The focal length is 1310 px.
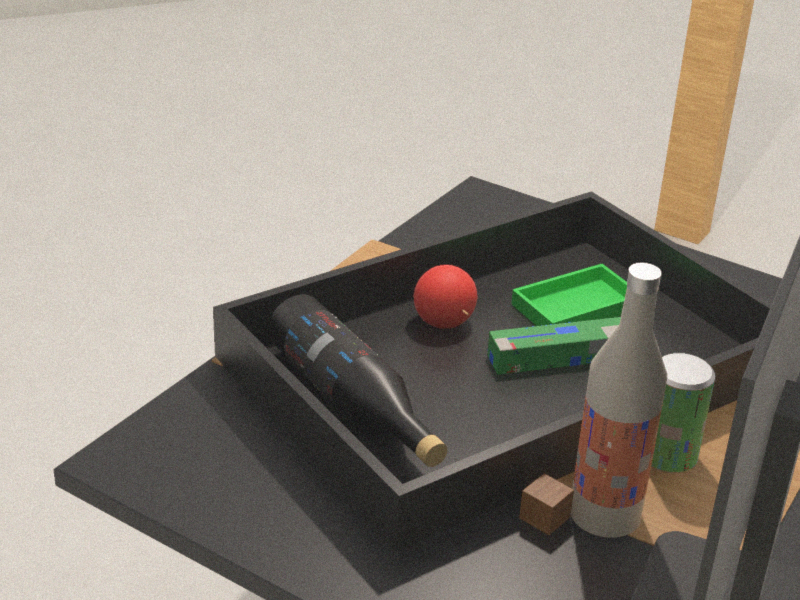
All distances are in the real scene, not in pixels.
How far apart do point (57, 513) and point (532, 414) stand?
1.10 m

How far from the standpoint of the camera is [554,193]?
3.39m

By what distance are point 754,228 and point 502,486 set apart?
2.08 metres

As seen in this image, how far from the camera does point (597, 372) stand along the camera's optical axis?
4.208ft

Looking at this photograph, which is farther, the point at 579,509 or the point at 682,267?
the point at 682,267

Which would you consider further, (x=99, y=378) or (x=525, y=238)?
(x=99, y=378)

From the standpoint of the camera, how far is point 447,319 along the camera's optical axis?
164.3 centimetres

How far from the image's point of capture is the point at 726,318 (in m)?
1.69

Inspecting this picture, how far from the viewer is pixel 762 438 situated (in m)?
1.04

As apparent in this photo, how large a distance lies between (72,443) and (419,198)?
4.008 feet

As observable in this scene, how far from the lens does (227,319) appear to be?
1549mm

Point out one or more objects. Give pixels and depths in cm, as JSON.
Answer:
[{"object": "can", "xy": [683, 413], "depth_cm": 140.7}]

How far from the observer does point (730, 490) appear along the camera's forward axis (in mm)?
837

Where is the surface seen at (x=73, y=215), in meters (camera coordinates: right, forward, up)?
(-0.795, 3.190, 0.206)

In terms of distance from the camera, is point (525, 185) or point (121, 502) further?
point (525, 185)

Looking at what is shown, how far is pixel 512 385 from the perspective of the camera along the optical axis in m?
1.58

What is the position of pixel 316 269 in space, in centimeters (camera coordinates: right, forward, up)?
(-19.3, 302.3, 7.0)

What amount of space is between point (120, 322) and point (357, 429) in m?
1.42
